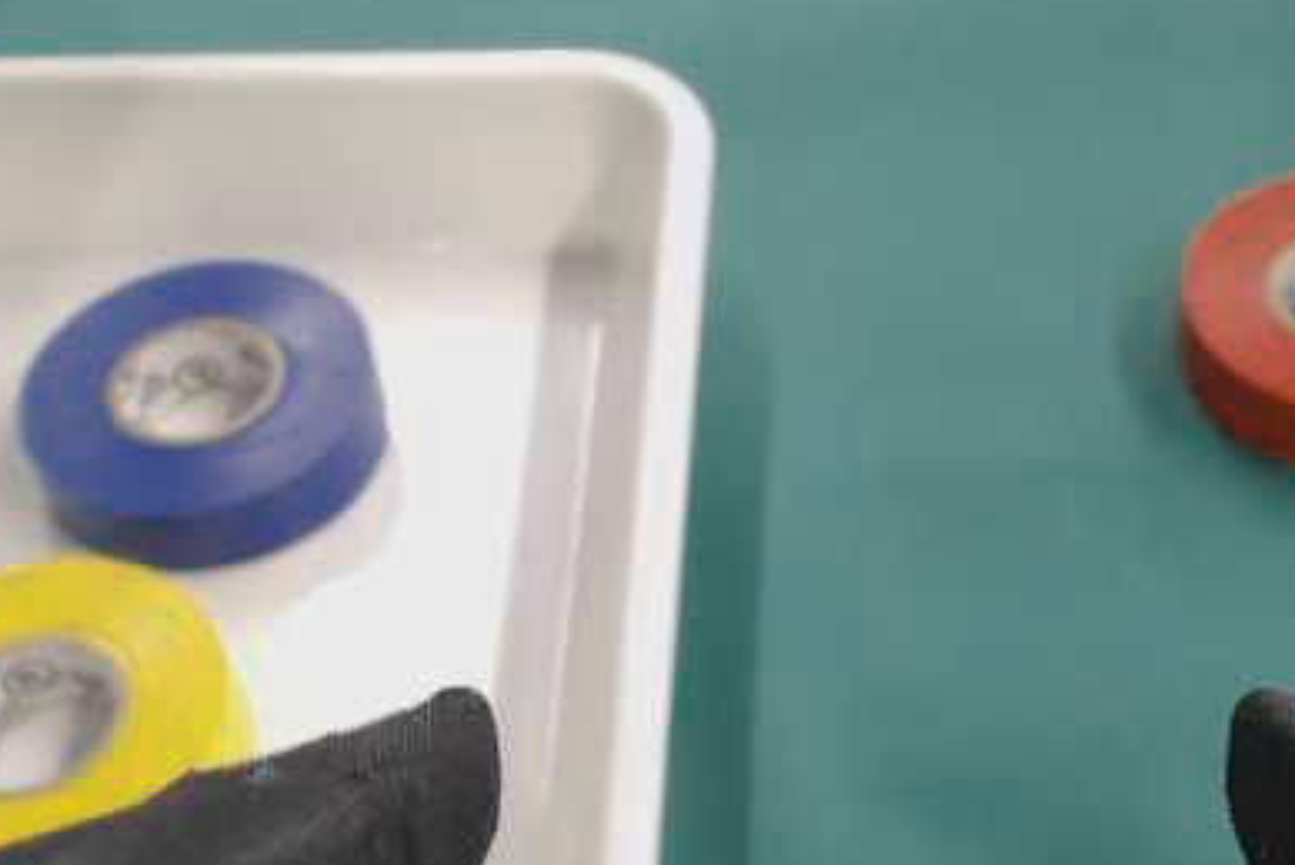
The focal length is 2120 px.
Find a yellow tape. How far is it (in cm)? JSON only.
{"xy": [101, 622], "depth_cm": 41.8}
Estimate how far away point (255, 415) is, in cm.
44.8
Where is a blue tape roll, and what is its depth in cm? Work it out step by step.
Position in the image: (205, 412)
Edge pixels: (36, 461), (371, 369)
Apparent size = sqrt((371 - 36)^2 + (461 - 369)^2) = 347 px
True size ≈ 7.2 cm
Distance from the camera = focal length * true size / apparent size = 2120 * 7.2 / 347 = 44.0 cm
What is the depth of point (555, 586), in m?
0.449
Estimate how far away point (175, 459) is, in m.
0.443
